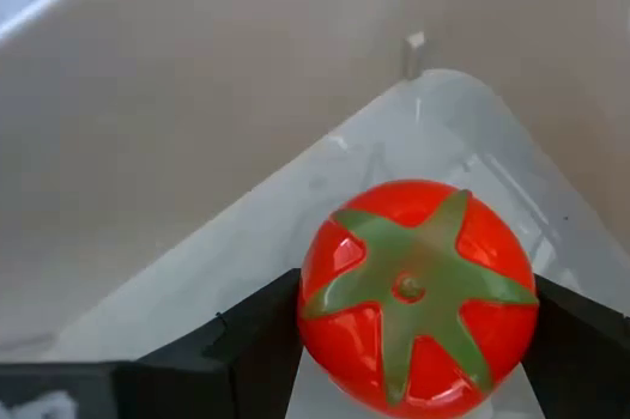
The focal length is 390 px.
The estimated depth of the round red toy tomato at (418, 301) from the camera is 6.7 centimeters.
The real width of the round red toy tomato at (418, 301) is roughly 4.3 centimeters.
